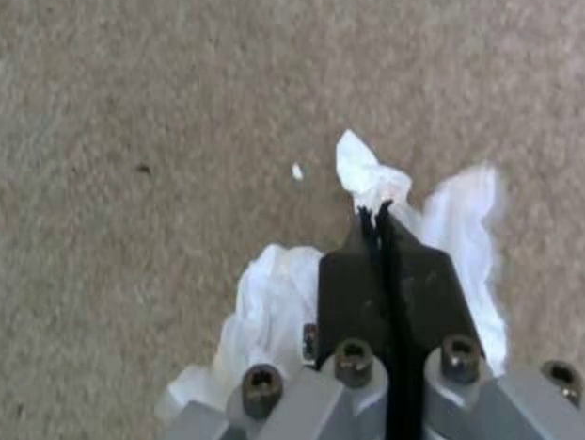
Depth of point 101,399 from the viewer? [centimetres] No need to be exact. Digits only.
14
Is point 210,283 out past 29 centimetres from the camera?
no
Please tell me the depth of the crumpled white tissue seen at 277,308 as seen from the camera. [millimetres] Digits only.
132
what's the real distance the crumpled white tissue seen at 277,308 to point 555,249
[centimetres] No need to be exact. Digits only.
9
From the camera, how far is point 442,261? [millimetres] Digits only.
113
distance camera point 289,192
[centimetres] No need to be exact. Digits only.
15
